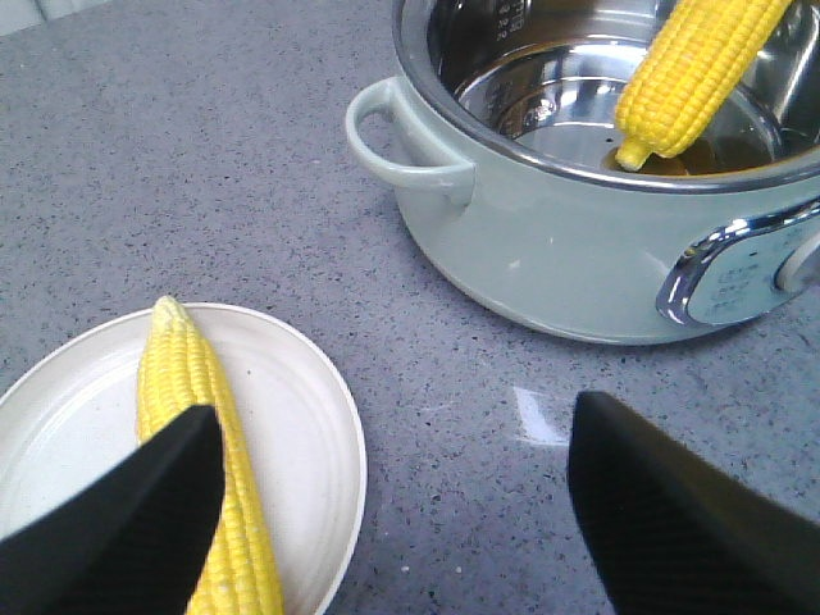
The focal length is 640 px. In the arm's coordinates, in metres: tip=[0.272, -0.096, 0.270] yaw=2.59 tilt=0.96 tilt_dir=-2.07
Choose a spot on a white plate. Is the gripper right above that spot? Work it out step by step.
White plate: at (69, 413)
Going straight down, the gripper lands at: (413, 595)
Gap right in the picture ≈ -0.179 m
Gap up in the picture ≈ 0.087 m
Picture right, in the arm's axes = (cos(yaw), sin(yaw)) = (cos(2.59), sin(2.59)) = (-0.852, 0.524)
Picture up, in the arm's axes = (-sin(yaw), cos(yaw)) = (-0.524, -0.852)
Move = gap right × picture right + gap up × picture up = -0.179 × (-0.852, 0.524) + 0.087 × (-0.524, -0.852) = (0.107, -0.168) m
Target = tip + move = (0.272, -0.096) + (0.107, -0.168) = (0.379, -0.264) m
Distance to move = √(0.107² + (-0.168)²) = 0.199 m
Lined up (within 0.02 m)? 0.199 ≥ 0.02, so no
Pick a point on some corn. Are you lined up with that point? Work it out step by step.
Corn: at (710, 39)
Going straight down, the gripper lands at: (413, 595)
Gap right in the picture ≈ 0.155 m
Gap up in the picture ≈ 0.240 m
Picture right, in the arm's axes = (cos(yaw), sin(yaw)) = (cos(2.59), sin(2.59)) = (-0.852, 0.524)
Picture up, in the arm's axes = (-sin(yaw), cos(yaw)) = (-0.524, -0.852)
Move = gap right × picture right + gap up × picture up = 0.155 × (-0.852, 0.524) + 0.240 × (-0.524, -0.852) = (-0.258, -0.123) m
Target = tip + move = (0.272, -0.096) + (-0.258, -0.123) = (0.014, -0.219) m
Distance to move = √((-0.258)² + (-0.123)²) = 0.286 m
Lined up (within 0.02 m)? 0.286 ≥ 0.02, so no
